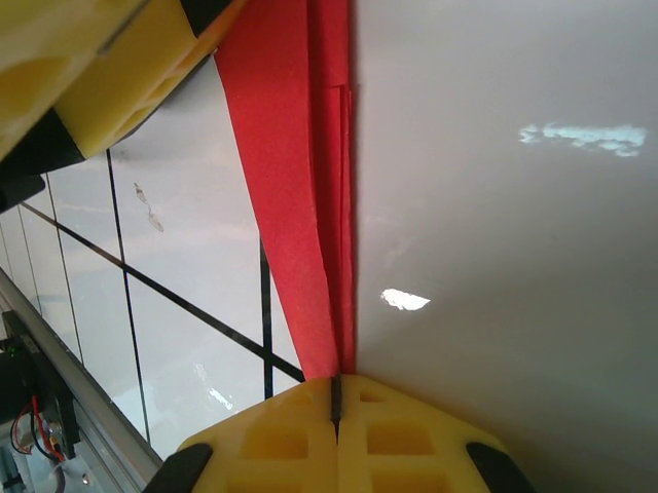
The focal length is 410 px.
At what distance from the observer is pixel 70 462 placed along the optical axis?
36.3cm

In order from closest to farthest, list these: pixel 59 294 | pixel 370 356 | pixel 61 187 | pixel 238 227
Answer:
1. pixel 370 356
2. pixel 238 227
3. pixel 61 187
4. pixel 59 294

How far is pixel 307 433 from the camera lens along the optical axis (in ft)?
0.225

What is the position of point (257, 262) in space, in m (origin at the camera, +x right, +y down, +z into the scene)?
(-0.019, 0.003, 0.108)

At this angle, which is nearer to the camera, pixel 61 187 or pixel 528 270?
pixel 528 270

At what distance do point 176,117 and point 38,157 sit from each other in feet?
0.134

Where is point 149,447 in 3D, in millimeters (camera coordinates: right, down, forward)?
(-94, 103, 211)

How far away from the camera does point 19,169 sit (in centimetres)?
9.1

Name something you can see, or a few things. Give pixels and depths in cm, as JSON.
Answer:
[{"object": "red strip", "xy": [299, 205], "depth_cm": 8.9}]

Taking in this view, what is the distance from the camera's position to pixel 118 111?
0.084 meters

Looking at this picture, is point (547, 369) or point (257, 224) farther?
point (257, 224)

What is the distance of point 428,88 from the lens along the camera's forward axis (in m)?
0.066

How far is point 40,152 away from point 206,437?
0.241 feet

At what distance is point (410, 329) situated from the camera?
0.079m

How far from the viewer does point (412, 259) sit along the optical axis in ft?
0.247

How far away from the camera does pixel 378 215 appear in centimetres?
7.8

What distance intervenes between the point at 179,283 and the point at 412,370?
0.311 feet

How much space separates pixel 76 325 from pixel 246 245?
8.47 inches
